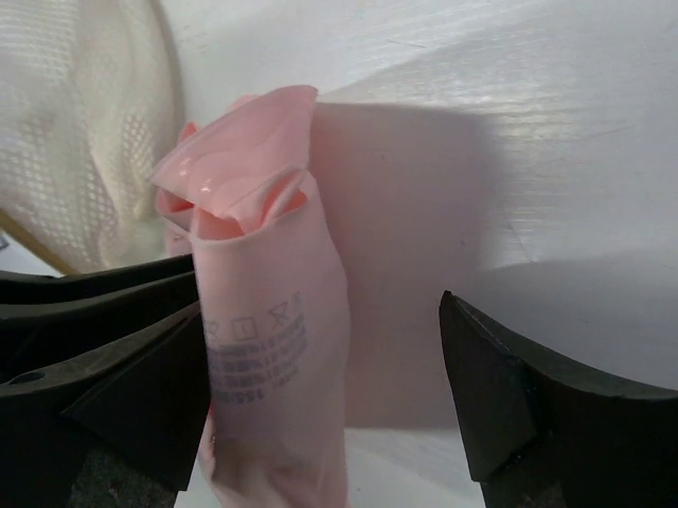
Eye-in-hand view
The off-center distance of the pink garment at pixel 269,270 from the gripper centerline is 1.4 cm to the left.
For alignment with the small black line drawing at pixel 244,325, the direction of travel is left.
